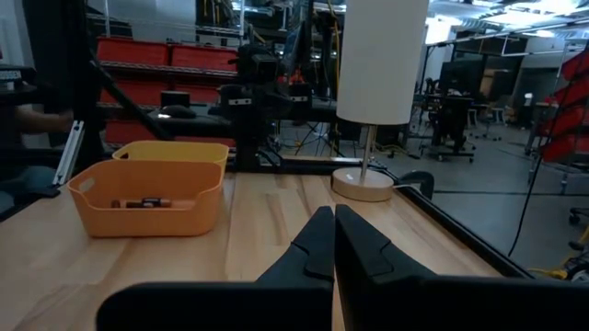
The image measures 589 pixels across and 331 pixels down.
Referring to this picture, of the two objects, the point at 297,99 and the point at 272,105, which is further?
the point at 297,99

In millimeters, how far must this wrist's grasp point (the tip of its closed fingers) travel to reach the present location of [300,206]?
474

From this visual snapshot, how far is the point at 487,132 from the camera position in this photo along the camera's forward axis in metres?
5.315

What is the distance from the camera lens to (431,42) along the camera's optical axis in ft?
16.551

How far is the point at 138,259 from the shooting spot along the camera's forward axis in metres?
0.382

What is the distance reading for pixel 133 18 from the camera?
369.4 centimetres

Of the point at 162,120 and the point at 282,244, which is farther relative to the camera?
the point at 162,120

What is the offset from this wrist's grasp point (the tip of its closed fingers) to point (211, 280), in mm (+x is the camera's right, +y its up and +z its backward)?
(-112, -116, -247)

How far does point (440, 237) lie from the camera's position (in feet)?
1.676

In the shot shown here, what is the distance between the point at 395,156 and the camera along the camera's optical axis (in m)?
4.481

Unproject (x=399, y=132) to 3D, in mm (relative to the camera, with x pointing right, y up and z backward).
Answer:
(1731, 583, -5020)

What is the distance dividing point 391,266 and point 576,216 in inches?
155.65

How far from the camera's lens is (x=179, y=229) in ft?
1.414

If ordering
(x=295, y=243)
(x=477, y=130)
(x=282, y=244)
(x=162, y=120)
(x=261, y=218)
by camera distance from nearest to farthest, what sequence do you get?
1. (x=295, y=243)
2. (x=282, y=244)
3. (x=261, y=218)
4. (x=162, y=120)
5. (x=477, y=130)

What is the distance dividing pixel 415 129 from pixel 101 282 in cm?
540.2

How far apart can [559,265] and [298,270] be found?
277.6 centimetres

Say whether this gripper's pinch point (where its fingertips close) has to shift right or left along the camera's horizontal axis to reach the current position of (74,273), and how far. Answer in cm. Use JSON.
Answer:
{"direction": "left", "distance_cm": 26.9}

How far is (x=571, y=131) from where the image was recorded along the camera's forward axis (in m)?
3.409

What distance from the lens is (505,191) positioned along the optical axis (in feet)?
11.129

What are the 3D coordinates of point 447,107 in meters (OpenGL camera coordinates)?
(2.224, 0.890, -4.391)

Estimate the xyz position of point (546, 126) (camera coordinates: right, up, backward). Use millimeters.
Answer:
(3168, 524, -3768)

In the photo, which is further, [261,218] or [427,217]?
[427,217]

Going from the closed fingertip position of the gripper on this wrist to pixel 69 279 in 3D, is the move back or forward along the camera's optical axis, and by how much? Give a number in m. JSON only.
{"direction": "forward", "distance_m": 0.228}

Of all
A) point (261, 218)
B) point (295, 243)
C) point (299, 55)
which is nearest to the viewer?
point (295, 243)

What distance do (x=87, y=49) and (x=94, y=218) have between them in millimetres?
423

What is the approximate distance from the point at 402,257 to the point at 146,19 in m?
4.525

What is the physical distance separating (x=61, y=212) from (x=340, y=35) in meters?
1.227
